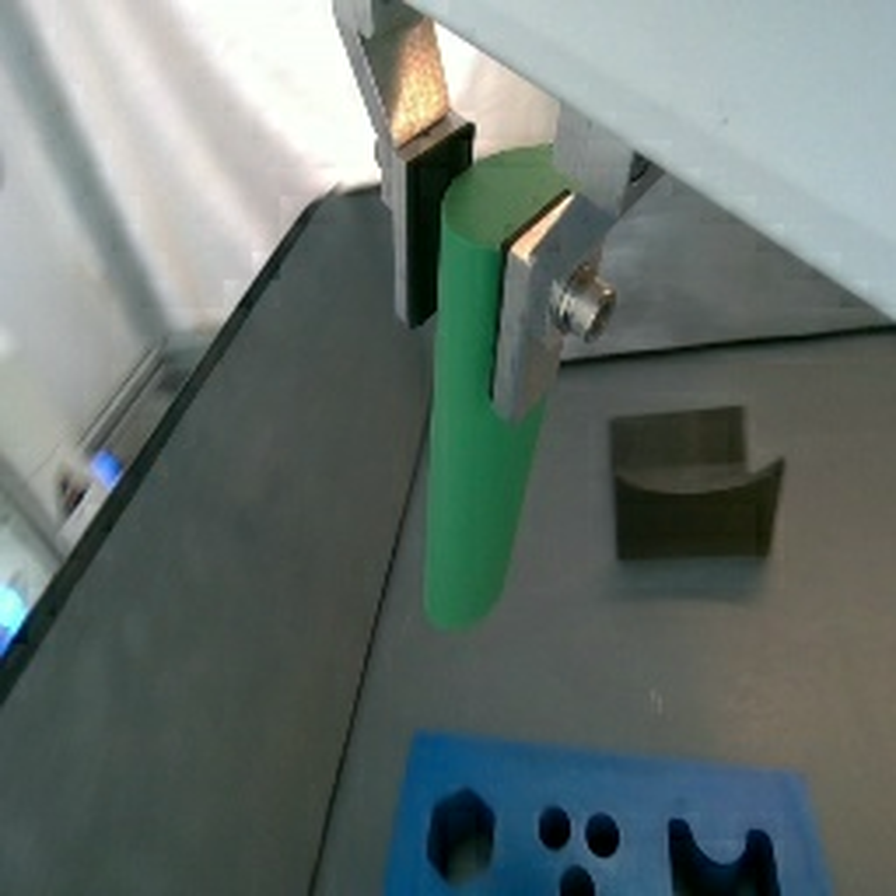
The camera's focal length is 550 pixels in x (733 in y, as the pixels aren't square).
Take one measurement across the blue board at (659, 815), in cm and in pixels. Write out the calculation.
Physical span ≈ 22.6 cm
Opposite edges: (400, 815), (810, 815)
Span in pixels = 810 − 400 = 410 px
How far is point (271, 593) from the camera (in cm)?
43.6
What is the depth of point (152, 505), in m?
0.41
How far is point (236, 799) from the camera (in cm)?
36.1
